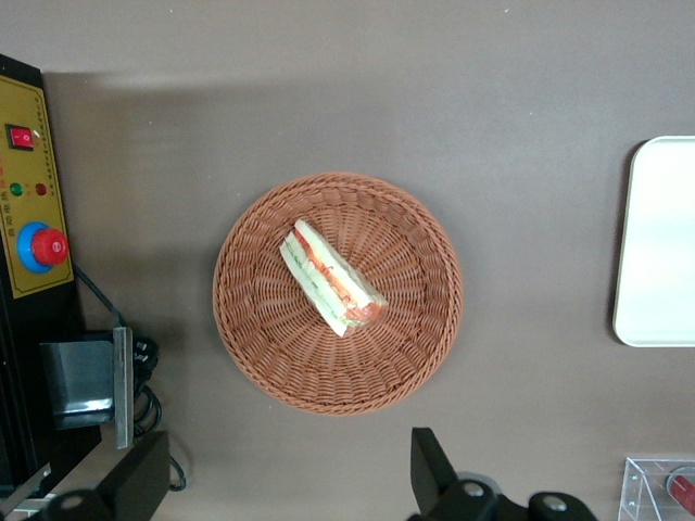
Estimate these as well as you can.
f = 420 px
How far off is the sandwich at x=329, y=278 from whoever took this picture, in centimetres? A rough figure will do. Close to 44 cm.
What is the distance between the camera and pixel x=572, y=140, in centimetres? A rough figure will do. Approximately 51 cm.
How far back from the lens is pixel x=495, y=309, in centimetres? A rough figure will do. That's 55 cm.
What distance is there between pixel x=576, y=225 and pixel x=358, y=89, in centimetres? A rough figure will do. That's roughly 32 cm.
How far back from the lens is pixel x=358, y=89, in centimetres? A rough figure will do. It's about 50 cm away.
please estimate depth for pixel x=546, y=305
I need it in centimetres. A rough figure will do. Looks like 55 cm.
